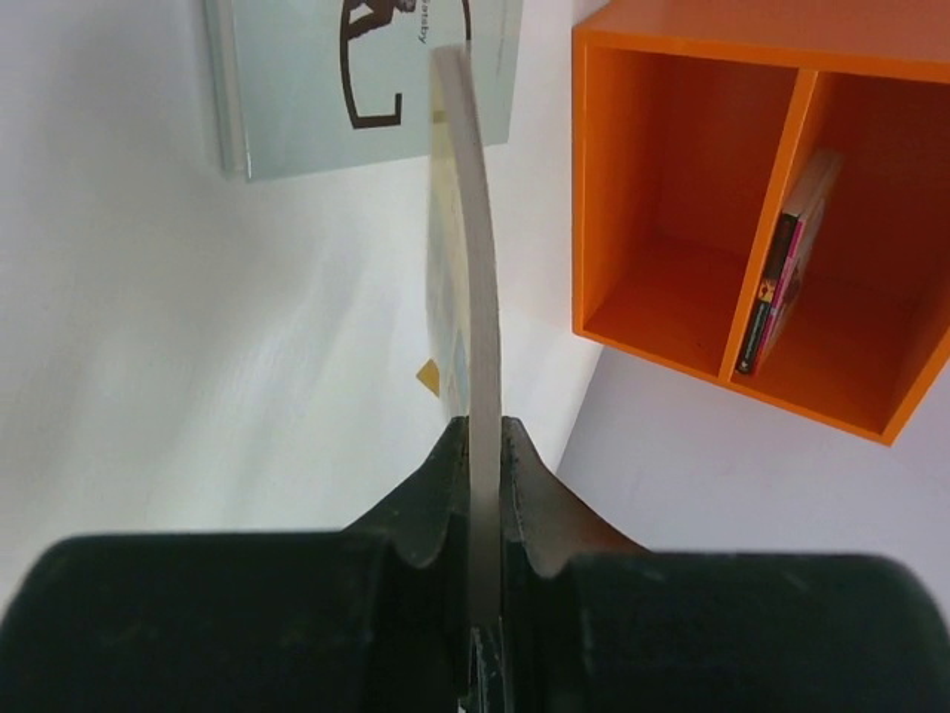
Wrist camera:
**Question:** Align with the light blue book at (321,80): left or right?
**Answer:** left

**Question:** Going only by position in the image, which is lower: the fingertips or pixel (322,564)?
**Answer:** pixel (322,564)

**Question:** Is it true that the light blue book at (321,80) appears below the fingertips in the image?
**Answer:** no

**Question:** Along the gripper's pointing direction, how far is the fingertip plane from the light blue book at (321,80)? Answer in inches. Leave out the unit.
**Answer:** 7.4

